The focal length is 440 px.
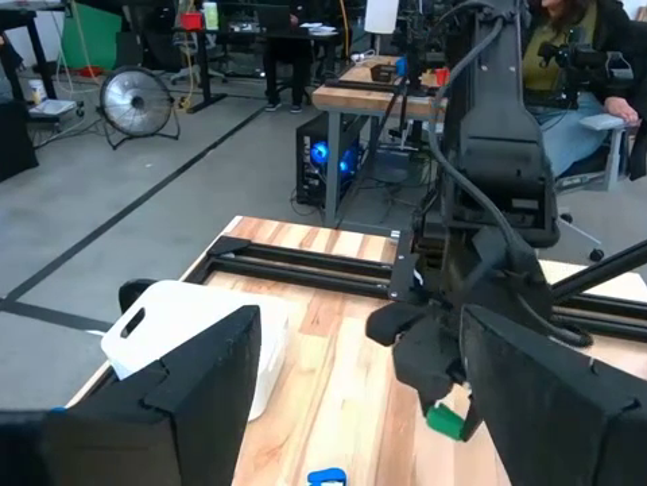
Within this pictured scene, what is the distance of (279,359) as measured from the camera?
1.762ft

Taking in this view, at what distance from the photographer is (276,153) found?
11.749ft

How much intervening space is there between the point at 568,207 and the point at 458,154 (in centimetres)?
299.4

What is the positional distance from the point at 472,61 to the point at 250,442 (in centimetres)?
44.6

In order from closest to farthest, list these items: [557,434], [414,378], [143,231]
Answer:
[557,434]
[414,378]
[143,231]

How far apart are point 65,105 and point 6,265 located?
2.29 metres

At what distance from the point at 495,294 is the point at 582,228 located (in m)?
2.80

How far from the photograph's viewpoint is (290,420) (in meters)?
0.50

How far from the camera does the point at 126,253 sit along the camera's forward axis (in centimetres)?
230.8

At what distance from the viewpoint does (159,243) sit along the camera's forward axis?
7.855 feet

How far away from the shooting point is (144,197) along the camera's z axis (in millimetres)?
2862

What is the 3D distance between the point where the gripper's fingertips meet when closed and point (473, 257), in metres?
0.21

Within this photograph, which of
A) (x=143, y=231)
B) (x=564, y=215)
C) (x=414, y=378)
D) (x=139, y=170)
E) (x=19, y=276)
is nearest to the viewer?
(x=414, y=378)

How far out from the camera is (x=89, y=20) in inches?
181.19

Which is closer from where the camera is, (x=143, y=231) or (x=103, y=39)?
(x=143, y=231)

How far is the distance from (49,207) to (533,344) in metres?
3.19

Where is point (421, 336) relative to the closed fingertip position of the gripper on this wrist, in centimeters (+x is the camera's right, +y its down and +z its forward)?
(7.0, 5.7, 24.9)

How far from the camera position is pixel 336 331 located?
24.80 inches

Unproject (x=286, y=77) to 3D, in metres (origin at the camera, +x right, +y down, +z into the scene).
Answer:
(-0.407, -1.810, 4.796)

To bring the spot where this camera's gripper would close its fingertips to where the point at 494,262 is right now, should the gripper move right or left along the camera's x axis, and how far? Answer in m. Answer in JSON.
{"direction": "right", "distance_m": 0.099}

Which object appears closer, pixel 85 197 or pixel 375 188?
pixel 375 188

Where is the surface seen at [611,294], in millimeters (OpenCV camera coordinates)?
(467, 84, 701)

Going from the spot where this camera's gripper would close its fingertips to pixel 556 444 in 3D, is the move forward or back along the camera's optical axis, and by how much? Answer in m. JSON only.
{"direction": "back", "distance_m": 0.039}

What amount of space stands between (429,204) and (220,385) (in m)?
0.58

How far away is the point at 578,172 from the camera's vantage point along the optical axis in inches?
71.65

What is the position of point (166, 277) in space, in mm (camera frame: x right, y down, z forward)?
(-767, 168, 2126)
